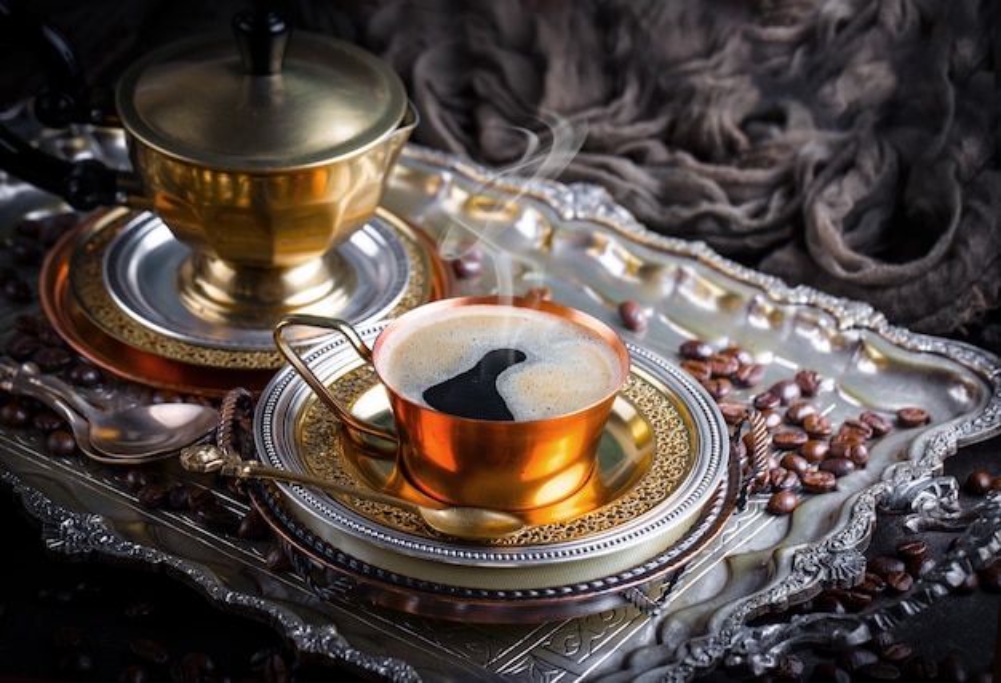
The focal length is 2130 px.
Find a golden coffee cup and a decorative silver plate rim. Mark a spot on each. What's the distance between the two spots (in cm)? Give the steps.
Golden coffee cup: pixel (477, 440), depth ≈ 66.1 cm
Decorative silver plate rim: pixel (488, 555), depth ≈ 65.6 cm
Offset across the image ≈ 3.5 cm
Depth offset = 66.1 − 65.6 = 0.5 cm
Straight-line distance = √(offset across the image² + depth offset²) = √(3.5² + 0.5²) = 3.5 cm
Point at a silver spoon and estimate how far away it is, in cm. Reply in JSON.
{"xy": [430, 515], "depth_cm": 66.8}
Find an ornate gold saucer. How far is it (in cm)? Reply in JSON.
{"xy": [557, 544], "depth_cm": 65.9}
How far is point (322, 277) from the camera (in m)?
0.834
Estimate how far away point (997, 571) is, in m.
0.718
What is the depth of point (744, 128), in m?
0.971
